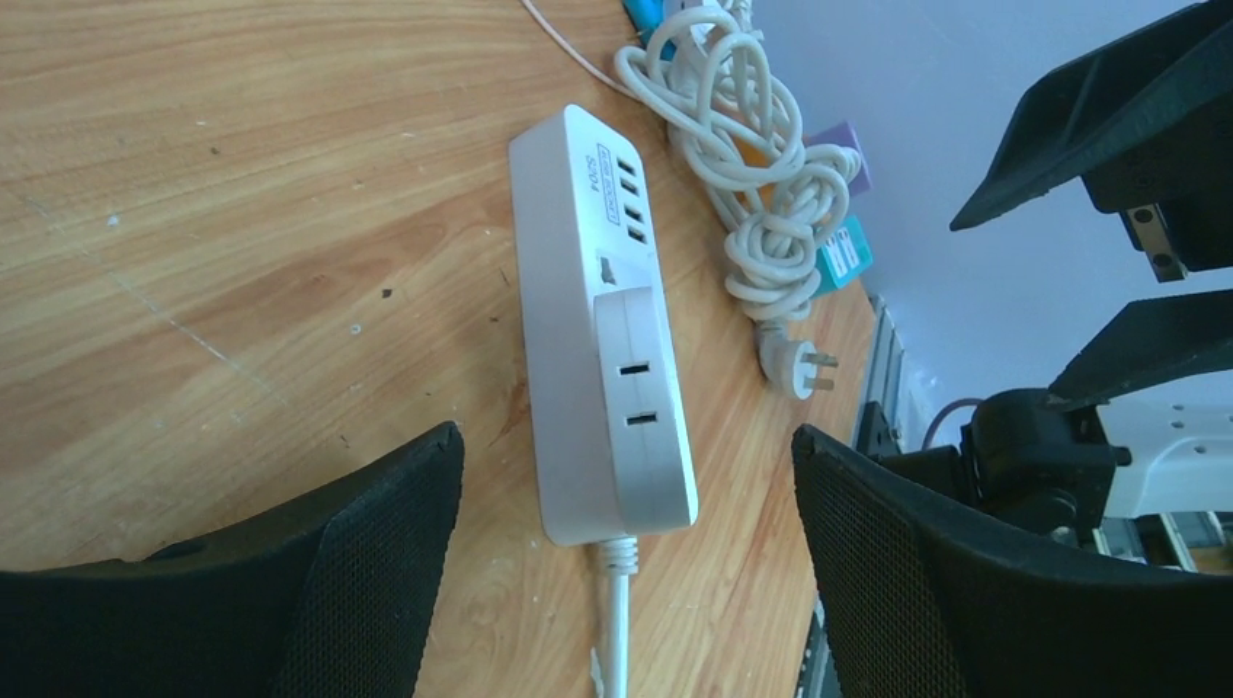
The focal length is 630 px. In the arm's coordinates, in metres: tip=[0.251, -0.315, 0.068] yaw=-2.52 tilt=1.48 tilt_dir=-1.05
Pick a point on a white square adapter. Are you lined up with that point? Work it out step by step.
White square adapter: pixel (614, 464)
Spot straight below the gripper: (624, 433)
Error right in the picture ≈ 0.002 m
Error up in the picture ≈ -0.006 m
Picture right, in the arm's axes = (cos(yaw), sin(yaw)) = (cos(-2.52), sin(-2.52)) = (-0.813, -0.582)
Picture up, in the arm's axes = (-sin(yaw), cos(yaw)) = (0.582, -0.813)
Move = error right × picture right + error up × picture up = 0.002 × (-0.813, -0.582) + (-0.006) × (0.582, -0.813) = (-0.005, 0.004) m
New position = tip + move = (0.251, -0.315) + (-0.005, 0.004) = (0.246, -0.311) m
Distance to move = √((-0.005)² + 0.004²) = 0.006 m
Lined up (within 0.02 m)? 0.006 < 0.02, so yes
